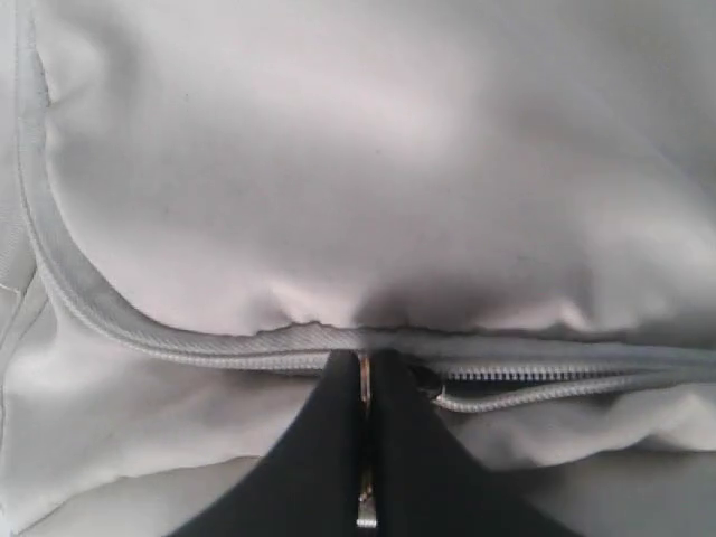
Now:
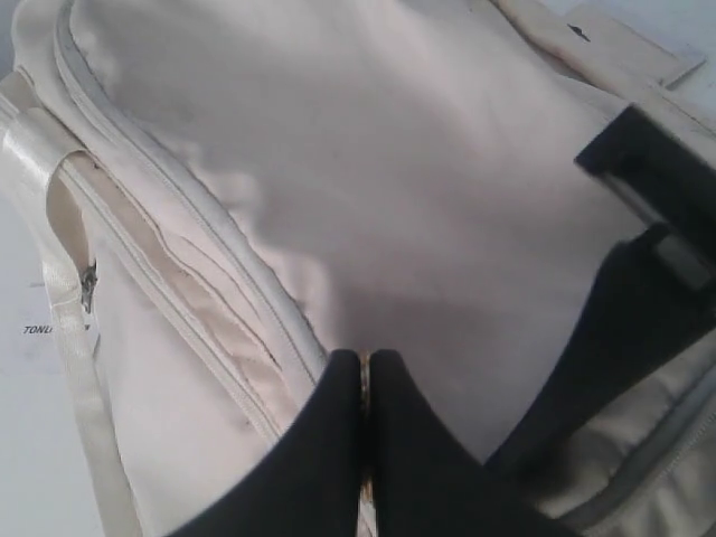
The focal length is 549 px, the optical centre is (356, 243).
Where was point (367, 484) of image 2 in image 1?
on the gripper
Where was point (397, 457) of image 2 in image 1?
on the gripper
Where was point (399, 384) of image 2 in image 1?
on the gripper
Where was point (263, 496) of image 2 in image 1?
on the gripper
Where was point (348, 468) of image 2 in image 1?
on the gripper
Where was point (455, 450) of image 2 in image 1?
on the gripper
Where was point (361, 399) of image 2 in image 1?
on the gripper
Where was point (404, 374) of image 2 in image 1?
on the gripper
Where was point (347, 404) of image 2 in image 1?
on the gripper
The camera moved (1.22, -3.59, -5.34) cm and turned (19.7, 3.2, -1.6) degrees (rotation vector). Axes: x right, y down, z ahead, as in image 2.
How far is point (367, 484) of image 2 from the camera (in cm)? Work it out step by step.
Match in image 1: it moves with the camera, so can't triangulate
Depth ≈ 10.4 cm
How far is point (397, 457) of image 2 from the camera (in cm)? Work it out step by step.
Match in image 1: it moves with the camera, so can't triangulate
Depth ≈ 7.7 cm
